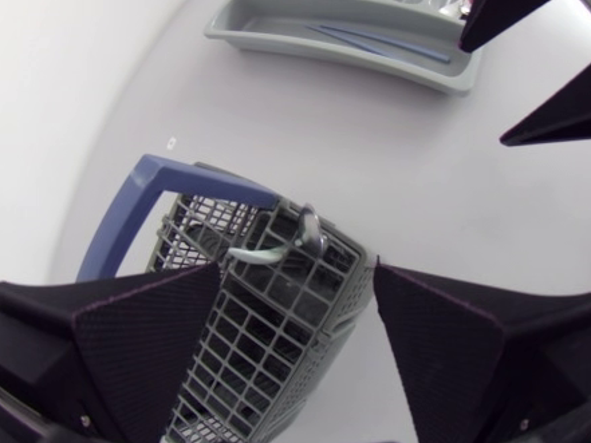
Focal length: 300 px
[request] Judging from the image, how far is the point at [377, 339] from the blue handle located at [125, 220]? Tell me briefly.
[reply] About 0.231m apart.
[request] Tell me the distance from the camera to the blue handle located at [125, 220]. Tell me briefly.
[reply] 0.103m, roughly.
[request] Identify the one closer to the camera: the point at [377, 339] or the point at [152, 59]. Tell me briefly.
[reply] The point at [377, 339], by the look of it.
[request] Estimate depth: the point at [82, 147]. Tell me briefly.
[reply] About 0.535m from the camera.
